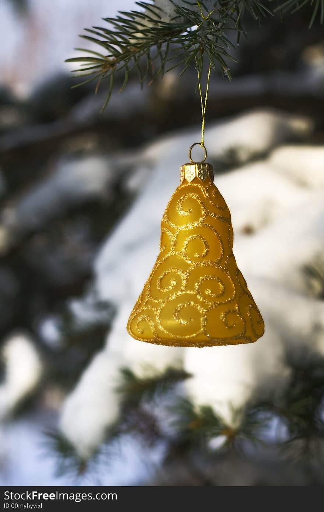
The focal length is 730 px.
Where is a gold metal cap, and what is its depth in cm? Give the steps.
Position in the image: (196, 168)
Opposite edges: (181, 182), (206, 150)
Apparent size = sqrt((206 - 181)^2 + (182 - 150)^2) = 41 px
Real size ≈ 2.0 cm
Depth = focal length * real size / apparent size = 730 * 2.0 / 41 = 35.6 cm
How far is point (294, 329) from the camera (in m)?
0.451
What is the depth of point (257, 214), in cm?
52.2
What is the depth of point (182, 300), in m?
0.339
